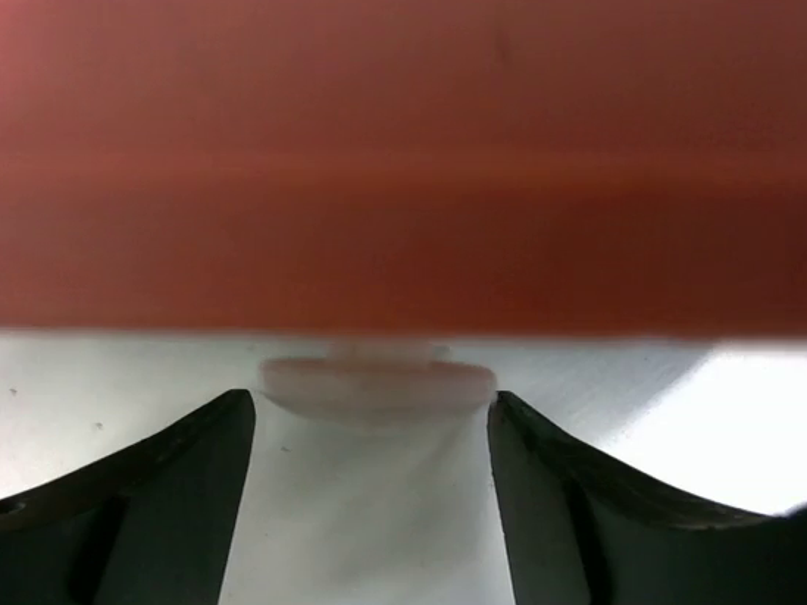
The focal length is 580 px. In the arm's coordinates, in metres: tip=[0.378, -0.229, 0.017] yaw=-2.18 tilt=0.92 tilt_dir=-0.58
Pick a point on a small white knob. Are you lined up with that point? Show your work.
Small white knob: at (374, 383)
Going straight down, the gripper lands at: (371, 398)
Error right in the image ≈ 0.001 m
Error up in the image ≈ 0.004 m
Image right, in the arm's axes = (cos(yaw), sin(yaw)) = (cos(-2.18), sin(-2.18)) = (-0.572, -0.820)
Image up, in the arm's axes = (-sin(yaw), cos(yaw)) = (0.820, -0.572)
Move = error right · image right + error up · image up = 0.001 · (-0.572, -0.820) + 0.004 · (0.820, -0.572) = (0.003, -0.003) m
Goal = tip + move = (0.378, -0.229) + (0.003, -0.003) = (0.381, -0.232) m
Distance to move = √(0.003² + (-0.003)²) = 0.004 m
Lined up (within 0.02 m)? 0.004 < 0.02, so yes
